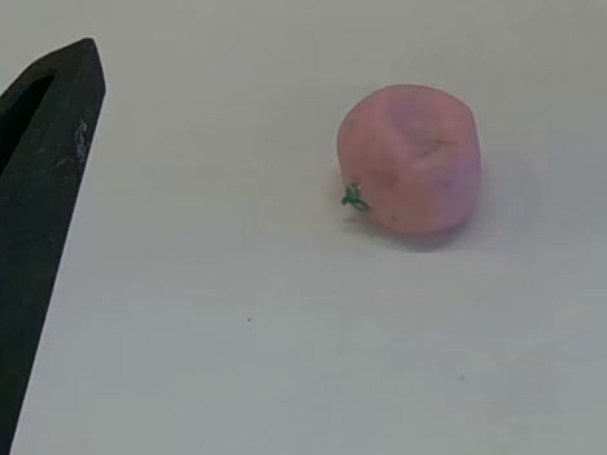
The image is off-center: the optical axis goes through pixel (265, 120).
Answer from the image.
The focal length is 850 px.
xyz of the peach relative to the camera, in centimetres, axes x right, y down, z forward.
[6.3, 0.8, 37.5]
